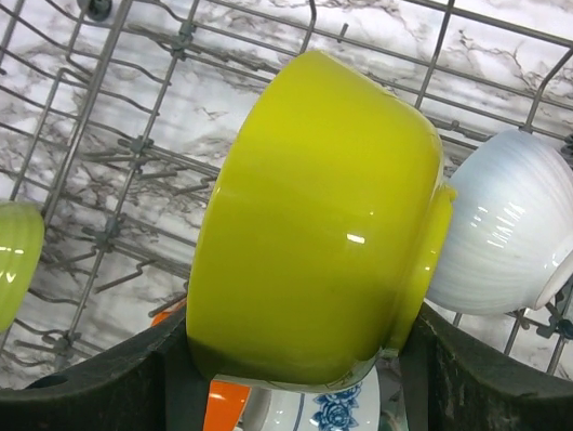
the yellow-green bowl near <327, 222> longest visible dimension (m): 0.084
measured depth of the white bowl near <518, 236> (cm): 21.6
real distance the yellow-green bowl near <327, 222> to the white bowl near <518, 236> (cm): 15.7
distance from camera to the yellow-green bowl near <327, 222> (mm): 94
